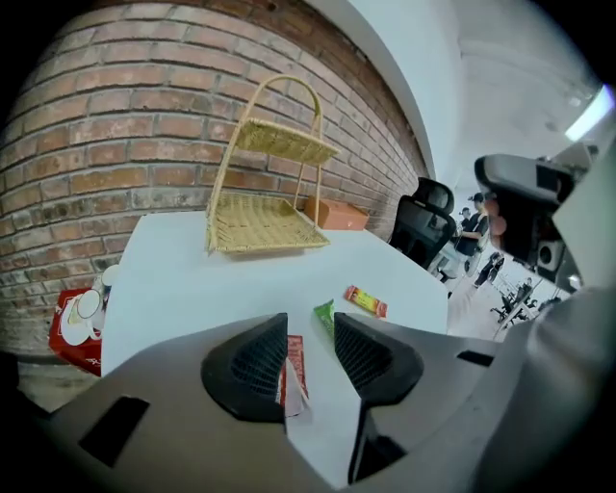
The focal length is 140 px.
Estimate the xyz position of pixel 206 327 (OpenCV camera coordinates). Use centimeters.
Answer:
(-12.1, 9.7, 13.3)

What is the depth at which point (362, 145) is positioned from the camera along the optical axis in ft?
1.89

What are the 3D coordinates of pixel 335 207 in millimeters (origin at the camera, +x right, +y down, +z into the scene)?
(94, -140, 541)

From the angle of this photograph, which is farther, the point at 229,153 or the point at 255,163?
the point at 255,163

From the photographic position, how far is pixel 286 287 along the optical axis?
0.758ft

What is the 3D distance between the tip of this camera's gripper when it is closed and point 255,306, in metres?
0.12

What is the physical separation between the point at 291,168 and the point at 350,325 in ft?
1.60

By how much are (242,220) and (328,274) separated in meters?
0.24

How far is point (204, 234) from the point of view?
0.892 ft

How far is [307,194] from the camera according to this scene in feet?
1.82

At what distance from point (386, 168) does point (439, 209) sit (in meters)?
0.41

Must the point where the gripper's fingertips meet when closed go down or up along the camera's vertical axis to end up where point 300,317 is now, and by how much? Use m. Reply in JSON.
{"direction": "down", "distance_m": 0.050}

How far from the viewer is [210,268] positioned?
0.21 m

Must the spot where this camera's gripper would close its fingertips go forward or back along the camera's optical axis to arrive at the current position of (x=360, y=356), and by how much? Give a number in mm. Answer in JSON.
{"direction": "back", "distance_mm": 44}

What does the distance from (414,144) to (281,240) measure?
1.28m

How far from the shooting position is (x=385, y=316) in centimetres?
22.3

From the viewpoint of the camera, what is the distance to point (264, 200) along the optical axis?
416 millimetres

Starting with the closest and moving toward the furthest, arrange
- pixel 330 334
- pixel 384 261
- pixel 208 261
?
pixel 330 334, pixel 208 261, pixel 384 261

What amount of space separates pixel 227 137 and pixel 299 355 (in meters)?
0.46

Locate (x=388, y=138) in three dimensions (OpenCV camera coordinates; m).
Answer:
(0.434, -0.594, 0.649)

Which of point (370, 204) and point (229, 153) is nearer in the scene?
point (229, 153)

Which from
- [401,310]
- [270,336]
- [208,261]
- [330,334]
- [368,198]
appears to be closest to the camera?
[270,336]

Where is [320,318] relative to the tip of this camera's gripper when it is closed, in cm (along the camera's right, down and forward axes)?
(0.7, 5.3, 8.5)

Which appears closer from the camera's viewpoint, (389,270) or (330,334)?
(330,334)

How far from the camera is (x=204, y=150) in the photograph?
27.1cm

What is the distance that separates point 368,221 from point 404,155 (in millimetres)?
574

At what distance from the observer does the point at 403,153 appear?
0.83m
